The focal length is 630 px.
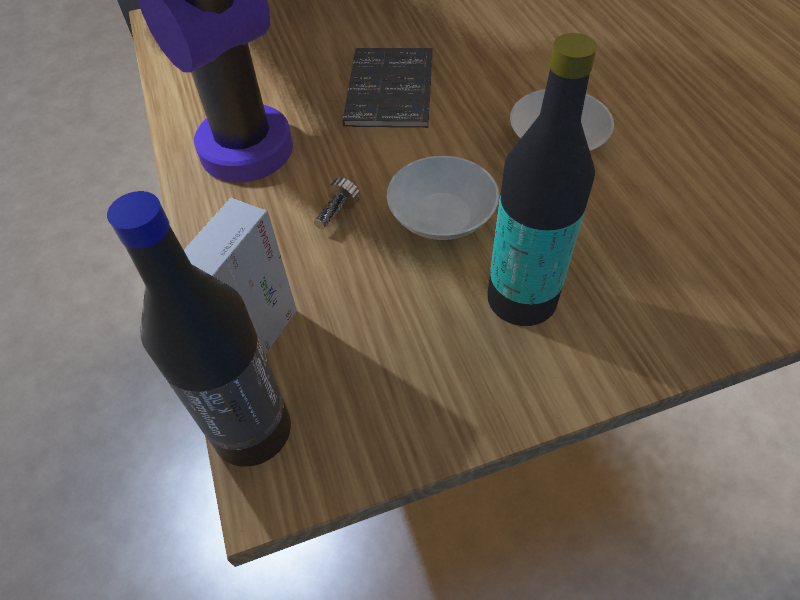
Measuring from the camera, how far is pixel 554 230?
542 millimetres

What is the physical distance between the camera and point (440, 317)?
67.4 cm

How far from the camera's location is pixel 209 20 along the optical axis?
25.28 inches

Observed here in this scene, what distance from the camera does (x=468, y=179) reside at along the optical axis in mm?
767

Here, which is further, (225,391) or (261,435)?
(261,435)

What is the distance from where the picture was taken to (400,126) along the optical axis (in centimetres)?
85.8

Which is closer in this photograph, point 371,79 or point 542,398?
point 542,398

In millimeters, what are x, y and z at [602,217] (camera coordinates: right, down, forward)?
(241, -98, 750)

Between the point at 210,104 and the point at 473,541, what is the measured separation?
86.4cm

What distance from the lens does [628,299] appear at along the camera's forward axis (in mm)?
679

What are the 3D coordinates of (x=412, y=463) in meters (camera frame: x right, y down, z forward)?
(0.012, 0.151, 0.580)

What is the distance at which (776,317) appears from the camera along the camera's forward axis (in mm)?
659

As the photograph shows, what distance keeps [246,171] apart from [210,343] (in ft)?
1.347

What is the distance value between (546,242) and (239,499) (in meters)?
0.358

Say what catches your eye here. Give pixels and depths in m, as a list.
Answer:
- bolt [340,199]: 0.748 m

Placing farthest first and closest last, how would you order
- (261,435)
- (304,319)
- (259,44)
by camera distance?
1. (259,44)
2. (304,319)
3. (261,435)

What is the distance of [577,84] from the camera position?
45.2 centimetres

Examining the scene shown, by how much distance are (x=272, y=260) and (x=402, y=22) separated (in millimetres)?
594
